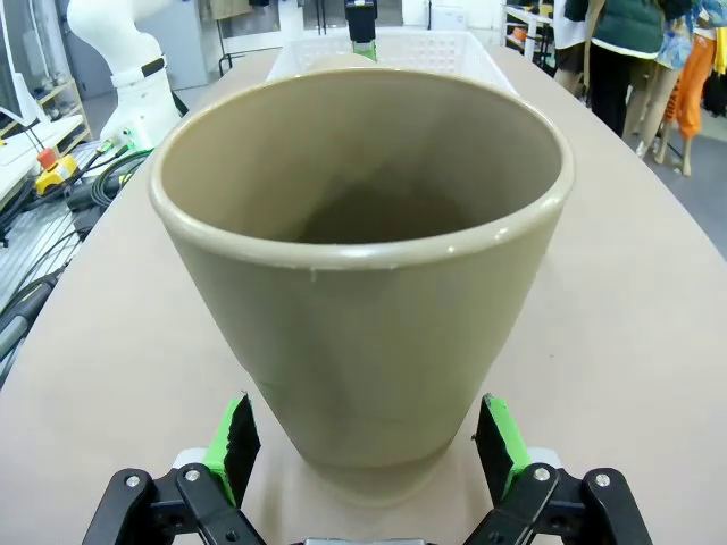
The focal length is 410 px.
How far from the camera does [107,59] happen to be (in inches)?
22.79

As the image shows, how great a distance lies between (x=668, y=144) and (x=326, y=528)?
10.486 feet

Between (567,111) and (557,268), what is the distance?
0.35 metres

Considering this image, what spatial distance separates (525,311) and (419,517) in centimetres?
14.2

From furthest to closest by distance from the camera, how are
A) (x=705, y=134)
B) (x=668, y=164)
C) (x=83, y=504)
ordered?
1. (x=705, y=134)
2. (x=668, y=164)
3. (x=83, y=504)

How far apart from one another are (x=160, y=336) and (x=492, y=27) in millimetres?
4066

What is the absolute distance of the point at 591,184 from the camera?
1.158 ft

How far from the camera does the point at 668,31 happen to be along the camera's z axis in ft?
3.98

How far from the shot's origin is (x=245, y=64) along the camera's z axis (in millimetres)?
708

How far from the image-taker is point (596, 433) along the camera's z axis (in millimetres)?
186

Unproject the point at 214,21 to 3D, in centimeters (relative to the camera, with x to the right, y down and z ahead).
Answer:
(-138.9, -245.8, 303.8)

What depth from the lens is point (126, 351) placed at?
235 millimetres

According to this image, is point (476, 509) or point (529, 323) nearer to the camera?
point (476, 509)

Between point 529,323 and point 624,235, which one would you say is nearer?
point 529,323

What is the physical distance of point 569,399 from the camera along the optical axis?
7.96 inches

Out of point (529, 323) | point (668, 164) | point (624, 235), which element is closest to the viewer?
point (529, 323)

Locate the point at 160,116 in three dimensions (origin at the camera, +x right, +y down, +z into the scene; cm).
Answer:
(-40.9, -34.6, 70.4)

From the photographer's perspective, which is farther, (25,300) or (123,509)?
(25,300)

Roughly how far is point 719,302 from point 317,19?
154.30 inches

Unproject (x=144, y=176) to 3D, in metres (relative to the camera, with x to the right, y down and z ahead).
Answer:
(-0.244, -0.125, 0.399)

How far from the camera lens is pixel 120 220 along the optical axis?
341mm

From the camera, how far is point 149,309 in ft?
0.85

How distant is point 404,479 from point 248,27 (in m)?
4.13
